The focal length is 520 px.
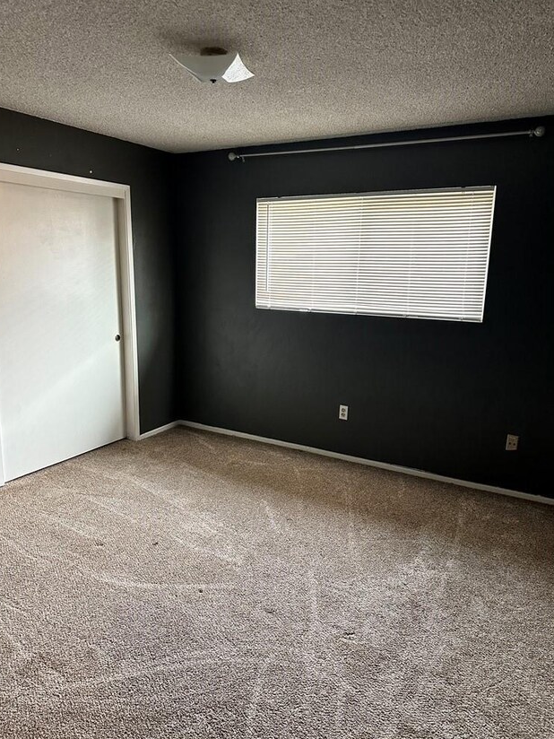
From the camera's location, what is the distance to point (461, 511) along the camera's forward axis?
10.8 feet

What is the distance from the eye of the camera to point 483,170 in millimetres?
3296

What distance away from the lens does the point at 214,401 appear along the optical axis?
468 cm

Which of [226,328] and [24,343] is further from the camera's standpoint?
[226,328]

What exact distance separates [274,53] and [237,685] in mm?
2470

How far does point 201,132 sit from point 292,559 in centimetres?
284

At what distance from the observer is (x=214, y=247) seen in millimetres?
4433

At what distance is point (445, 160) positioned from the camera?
3.40 m

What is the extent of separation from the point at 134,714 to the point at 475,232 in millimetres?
3133

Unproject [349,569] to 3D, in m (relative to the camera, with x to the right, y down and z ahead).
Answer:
(0.37, 1.03, 2.67)

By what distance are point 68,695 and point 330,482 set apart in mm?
2171

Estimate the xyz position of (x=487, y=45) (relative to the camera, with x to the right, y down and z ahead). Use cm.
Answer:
(81, -125, 203)

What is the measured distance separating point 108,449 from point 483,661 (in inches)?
121

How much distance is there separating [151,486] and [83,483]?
0.46m

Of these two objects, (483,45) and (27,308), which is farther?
(27,308)

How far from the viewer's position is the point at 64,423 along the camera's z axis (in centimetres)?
390

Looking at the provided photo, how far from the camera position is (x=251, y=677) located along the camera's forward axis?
77.5 inches

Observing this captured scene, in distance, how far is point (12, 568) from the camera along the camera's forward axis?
2.61 meters

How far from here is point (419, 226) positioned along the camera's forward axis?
353 centimetres

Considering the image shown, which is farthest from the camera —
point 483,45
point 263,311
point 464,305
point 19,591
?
point 263,311

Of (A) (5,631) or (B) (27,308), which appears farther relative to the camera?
(B) (27,308)

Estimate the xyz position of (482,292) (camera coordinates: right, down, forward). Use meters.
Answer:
(1.33, -0.49, 3.40)

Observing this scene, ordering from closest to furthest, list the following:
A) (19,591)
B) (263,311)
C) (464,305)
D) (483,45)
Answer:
(483,45) → (19,591) → (464,305) → (263,311)
